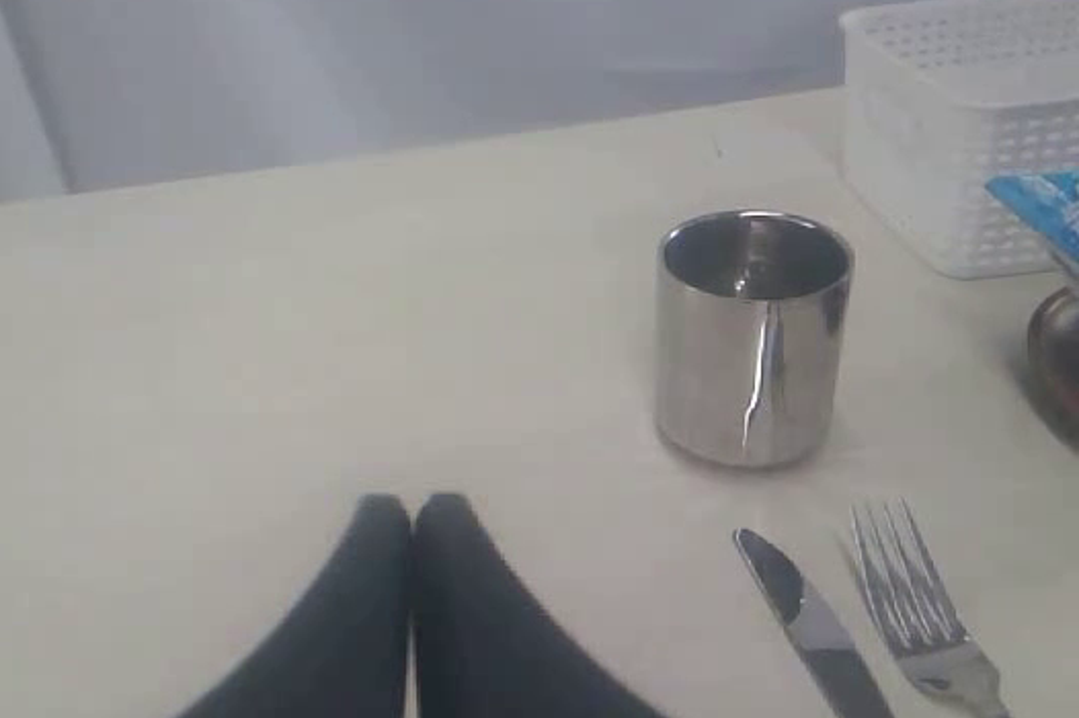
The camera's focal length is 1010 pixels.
Depth of the steel cup located at 753,339 from the viewer? (Unit: mm) Digits only. 337
Can you estimate how long the steel cup located at 753,339 is? (Unit: mm) Digits only. 95
